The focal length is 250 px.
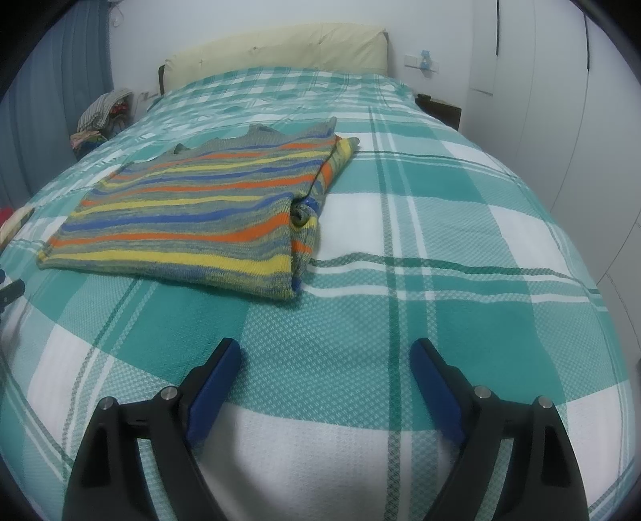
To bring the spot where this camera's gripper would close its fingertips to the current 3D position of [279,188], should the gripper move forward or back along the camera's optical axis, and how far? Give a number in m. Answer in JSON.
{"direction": "forward", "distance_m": 0.064}

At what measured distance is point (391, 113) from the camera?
44.4 cm

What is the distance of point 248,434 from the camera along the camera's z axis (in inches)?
3.07

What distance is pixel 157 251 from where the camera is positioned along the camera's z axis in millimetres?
141

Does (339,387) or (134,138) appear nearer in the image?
(339,387)

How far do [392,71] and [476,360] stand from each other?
1.86 meters

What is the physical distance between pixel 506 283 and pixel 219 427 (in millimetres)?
174

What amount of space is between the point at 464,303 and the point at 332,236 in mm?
93

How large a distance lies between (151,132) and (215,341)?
39.18 inches

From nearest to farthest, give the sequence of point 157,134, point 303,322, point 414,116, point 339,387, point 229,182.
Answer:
point 339,387 → point 303,322 → point 229,182 → point 414,116 → point 157,134

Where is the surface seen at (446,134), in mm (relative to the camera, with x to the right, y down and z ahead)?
(201, -232, 319)

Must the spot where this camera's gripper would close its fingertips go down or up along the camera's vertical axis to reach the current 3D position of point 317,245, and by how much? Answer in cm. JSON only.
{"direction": "up", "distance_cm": 5.6}

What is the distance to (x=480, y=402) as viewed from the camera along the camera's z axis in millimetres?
60

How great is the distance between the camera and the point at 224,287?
0.13m

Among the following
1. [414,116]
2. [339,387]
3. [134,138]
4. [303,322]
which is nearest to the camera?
[339,387]

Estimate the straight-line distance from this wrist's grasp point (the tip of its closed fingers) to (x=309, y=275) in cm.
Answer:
3.9

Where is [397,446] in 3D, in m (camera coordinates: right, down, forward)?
(0.028, 0.064, 0.073)

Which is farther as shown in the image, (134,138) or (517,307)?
(134,138)

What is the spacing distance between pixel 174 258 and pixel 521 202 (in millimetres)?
309

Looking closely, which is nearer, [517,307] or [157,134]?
[517,307]

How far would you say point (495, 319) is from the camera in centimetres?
11.0

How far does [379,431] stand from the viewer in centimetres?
7.8

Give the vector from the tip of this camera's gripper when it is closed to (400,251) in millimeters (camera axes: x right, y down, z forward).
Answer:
(47, -51, 19)

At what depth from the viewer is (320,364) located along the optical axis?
10.1cm

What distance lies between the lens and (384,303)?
12.3 cm

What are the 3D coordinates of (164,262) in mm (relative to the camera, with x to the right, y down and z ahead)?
(-101, -8, 133)

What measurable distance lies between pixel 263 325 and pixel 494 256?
15.4cm
